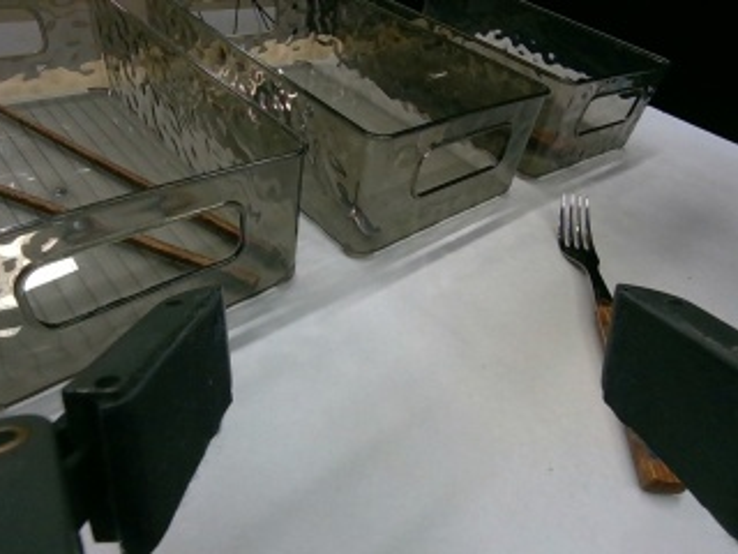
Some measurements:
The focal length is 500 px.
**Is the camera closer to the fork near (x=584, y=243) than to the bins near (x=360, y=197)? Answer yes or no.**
no

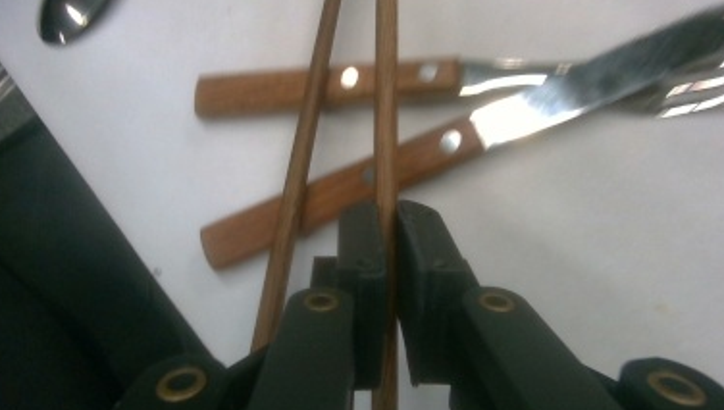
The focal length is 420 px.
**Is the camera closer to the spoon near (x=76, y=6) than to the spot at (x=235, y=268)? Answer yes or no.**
no

